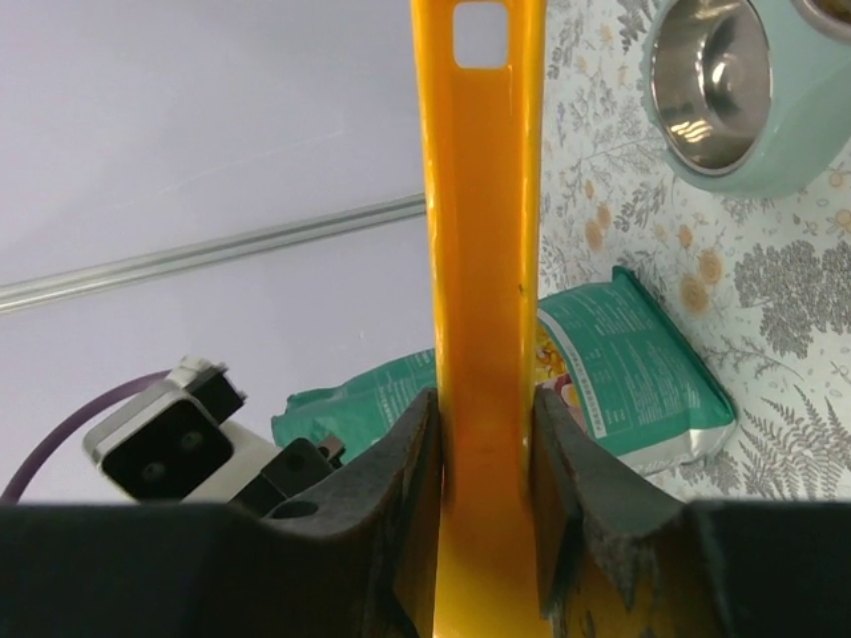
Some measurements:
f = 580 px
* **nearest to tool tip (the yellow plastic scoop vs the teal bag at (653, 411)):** the yellow plastic scoop
